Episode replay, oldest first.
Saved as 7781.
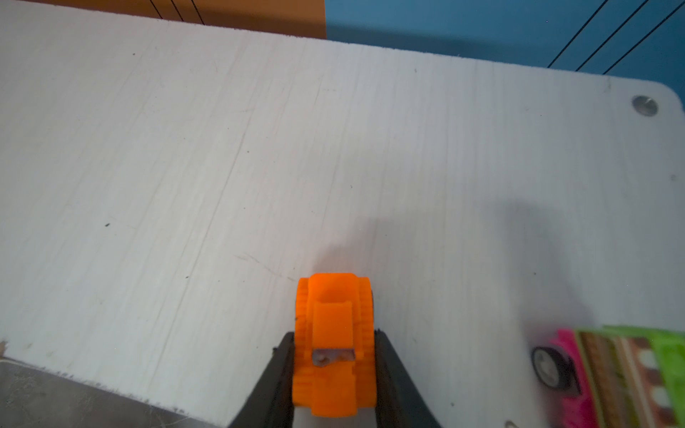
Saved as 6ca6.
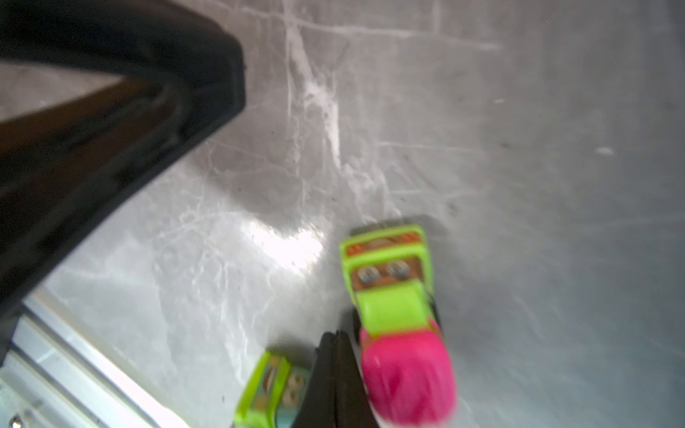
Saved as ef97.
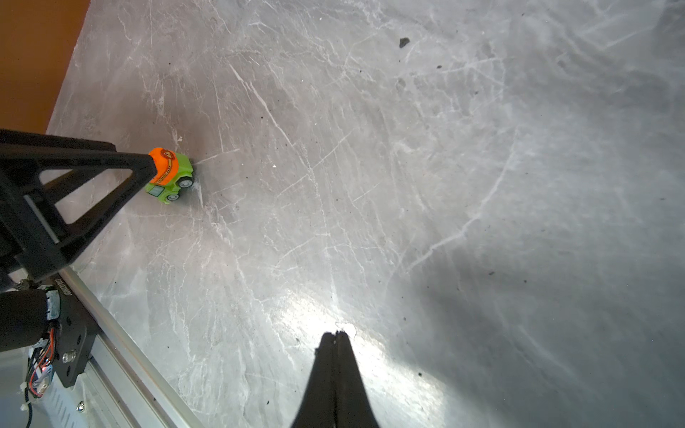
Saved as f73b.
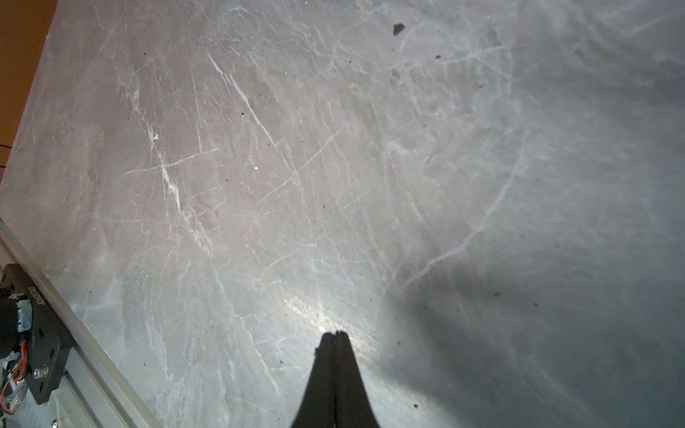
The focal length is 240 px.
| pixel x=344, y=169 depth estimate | 151mm. |
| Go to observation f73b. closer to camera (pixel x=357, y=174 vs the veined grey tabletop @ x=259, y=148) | Pixel x=357, y=174. |
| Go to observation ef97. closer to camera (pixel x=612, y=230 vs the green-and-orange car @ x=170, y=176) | Pixel x=612, y=230. |
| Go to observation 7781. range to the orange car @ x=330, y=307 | 76mm. |
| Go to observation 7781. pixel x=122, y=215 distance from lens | 122mm. |
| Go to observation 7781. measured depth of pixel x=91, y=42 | 166mm. |
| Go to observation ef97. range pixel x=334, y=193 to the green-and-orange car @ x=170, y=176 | 154mm. |
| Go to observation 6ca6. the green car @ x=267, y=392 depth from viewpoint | 95mm. |
